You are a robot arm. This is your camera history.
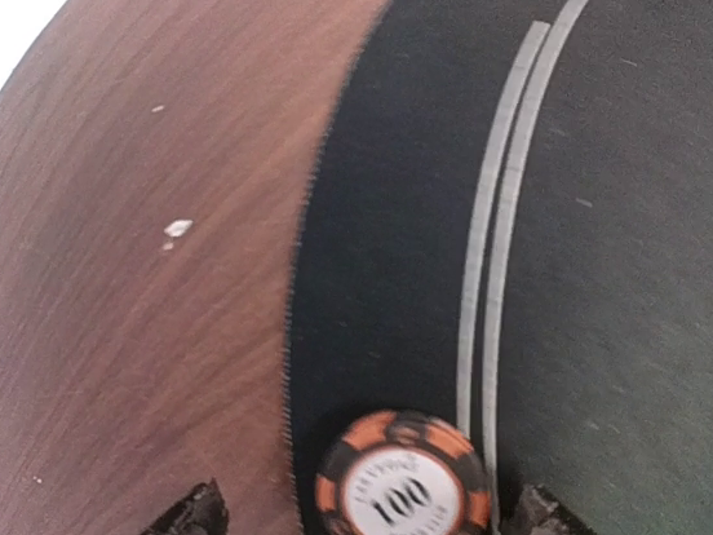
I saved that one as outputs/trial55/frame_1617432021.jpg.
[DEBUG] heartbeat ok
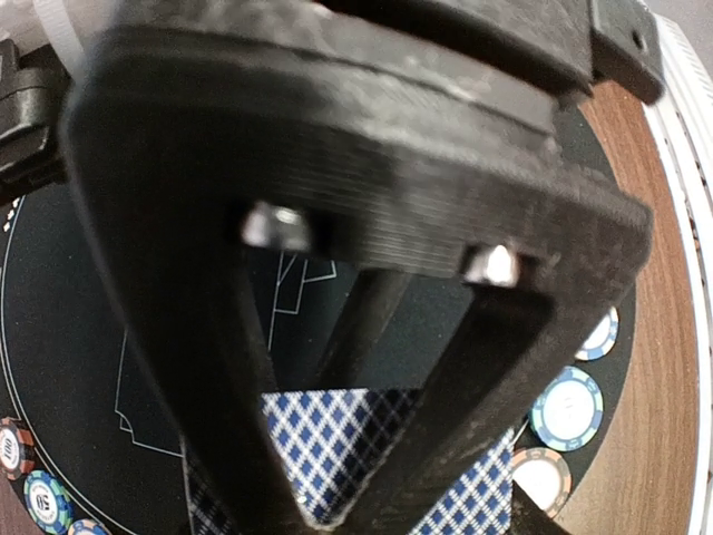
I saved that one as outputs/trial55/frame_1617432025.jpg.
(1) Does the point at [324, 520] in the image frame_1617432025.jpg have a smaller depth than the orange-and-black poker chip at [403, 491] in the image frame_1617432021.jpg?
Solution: yes
